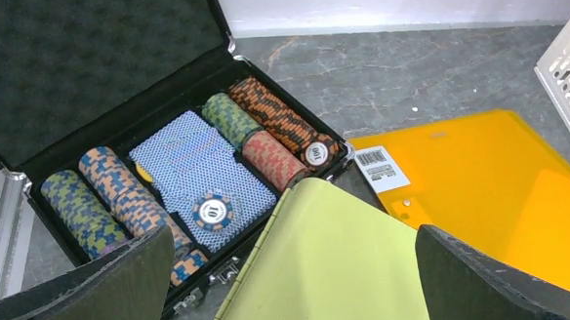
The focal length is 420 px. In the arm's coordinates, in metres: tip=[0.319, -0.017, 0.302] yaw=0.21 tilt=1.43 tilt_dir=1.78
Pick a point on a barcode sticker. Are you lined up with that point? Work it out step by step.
Barcode sticker: pixel (383, 173)
Going straight down, the gripper lands at: (287, 308)
Error right in the picture ≈ 0.108 m
Error up in the picture ≈ 0.195 m
Picture right, in the arm's axes = (cos(yaw), sin(yaw)) = (cos(0.21), sin(0.21)) = (0.978, 0.208)
Picture up, in the arm's axes = (-sin(yaw), cos(yaw)) = (-0.208, 0.978)
Move = error right × picture right + error up × picture up = 0.108 × (0.978, 0.208) + 0.195 × (-0.208, 0.978) = (0.065, 0.213) m
Target = tip + move = (0.319, -0.017) + (0.065, 0.213) = (0.384, 0.196) m
Distance to move = √(0.065² + 0.213²) = 0.223 m
Lined up (within 0.02 m)? 0.223 ≥ 0.02, so no
